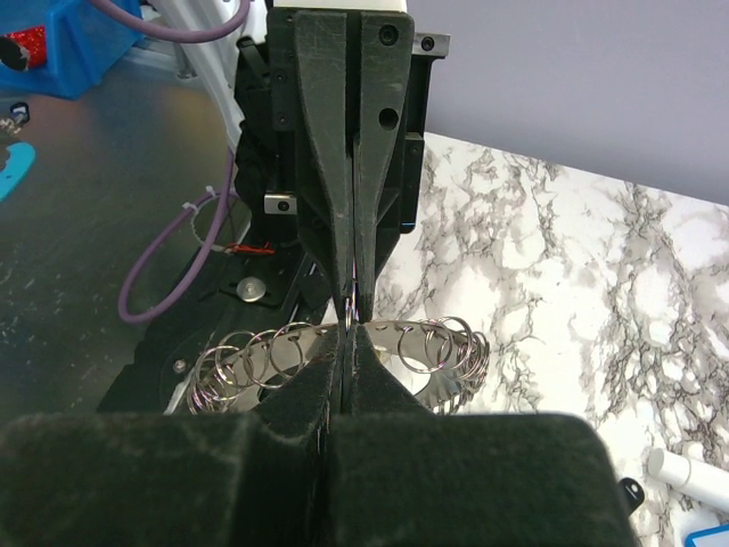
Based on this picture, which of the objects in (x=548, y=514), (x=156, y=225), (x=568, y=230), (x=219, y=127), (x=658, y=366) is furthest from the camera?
(x=219, y=127)

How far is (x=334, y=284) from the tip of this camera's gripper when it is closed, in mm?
26

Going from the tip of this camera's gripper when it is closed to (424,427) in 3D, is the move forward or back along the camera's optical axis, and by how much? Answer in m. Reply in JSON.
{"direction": "back", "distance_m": 0.116}

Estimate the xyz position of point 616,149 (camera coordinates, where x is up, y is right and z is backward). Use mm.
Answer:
(180, 356, -633)

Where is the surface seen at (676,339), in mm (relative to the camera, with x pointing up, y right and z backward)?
(-68, 333, -477)

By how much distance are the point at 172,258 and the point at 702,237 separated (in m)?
0.652

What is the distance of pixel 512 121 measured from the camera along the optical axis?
0.642m

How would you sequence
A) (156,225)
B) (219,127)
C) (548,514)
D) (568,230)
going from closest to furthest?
(548,514), (156,225), (568,230), (219,127)

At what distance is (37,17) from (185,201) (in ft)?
0.989

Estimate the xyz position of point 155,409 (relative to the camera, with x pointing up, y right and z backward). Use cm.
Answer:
(-11.6, -18.4, -38.6)

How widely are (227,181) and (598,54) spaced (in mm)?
474

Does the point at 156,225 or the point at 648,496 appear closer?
the point at 648,496

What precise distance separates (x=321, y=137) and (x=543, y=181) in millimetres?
514

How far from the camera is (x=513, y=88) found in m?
0.604

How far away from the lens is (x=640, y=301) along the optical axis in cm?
50.3

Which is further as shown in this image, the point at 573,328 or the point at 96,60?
the point at 96,60

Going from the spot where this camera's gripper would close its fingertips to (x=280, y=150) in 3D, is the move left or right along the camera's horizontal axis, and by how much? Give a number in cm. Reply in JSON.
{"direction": "left", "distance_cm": 3.8}

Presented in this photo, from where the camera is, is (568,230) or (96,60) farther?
(96,60)

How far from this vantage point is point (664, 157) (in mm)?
625

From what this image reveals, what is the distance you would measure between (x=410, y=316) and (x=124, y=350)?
0.278m

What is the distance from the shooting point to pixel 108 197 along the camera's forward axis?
0.523 meters

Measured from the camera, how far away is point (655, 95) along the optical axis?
0.566m

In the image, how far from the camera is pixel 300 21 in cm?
17.1

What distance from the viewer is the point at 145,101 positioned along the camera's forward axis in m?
0.636

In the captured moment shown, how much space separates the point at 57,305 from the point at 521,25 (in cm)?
60.7

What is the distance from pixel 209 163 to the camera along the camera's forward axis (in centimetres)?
56.9

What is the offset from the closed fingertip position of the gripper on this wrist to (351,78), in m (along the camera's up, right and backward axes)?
(0.099, 0.000, -0.031)
